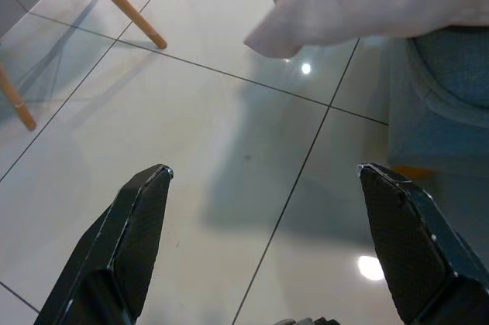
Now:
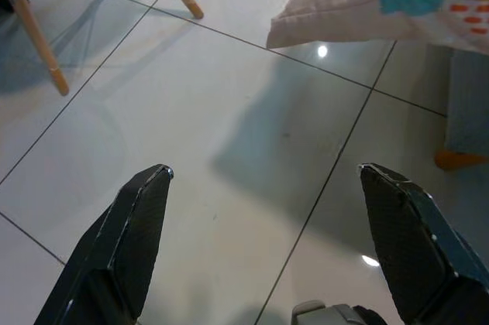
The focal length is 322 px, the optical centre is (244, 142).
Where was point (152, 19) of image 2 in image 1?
[118, 51]
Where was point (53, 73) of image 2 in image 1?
[18, 110]
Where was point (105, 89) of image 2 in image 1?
[72, 122]
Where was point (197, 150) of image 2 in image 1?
hidden
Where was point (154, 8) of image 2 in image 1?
[120, 41]
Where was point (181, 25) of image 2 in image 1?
[146, 55]
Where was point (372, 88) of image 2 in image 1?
[329, 105]
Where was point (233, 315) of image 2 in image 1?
out of view
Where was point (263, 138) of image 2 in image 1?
[226, 160]
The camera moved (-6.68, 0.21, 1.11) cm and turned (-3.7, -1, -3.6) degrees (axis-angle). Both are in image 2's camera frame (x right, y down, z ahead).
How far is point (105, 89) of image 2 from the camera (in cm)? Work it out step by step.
Same point in image 1: (72, 122)
Lens distortion: small
Without the rotation = (72, 122) rotated by (3.7, 1, 3.6) degrees = (80, 91)
Shift in x = 80 − 105 = -25 px
Pixels from centre = 80 − 244 = -164 px
Depth = (focal length × move right − pixels from centre × move ahead) / shift = (322 × (-6.68) − (-164) × 1.11) / (-25) = (-2150.96 − (-182.04)) / (-25) = -1968.92 / (-25) = 78.8 cm
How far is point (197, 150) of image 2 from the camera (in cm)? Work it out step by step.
Same point in image 1: hidden, so can't triangulate
Depth by eye ≈ 68.4 cm
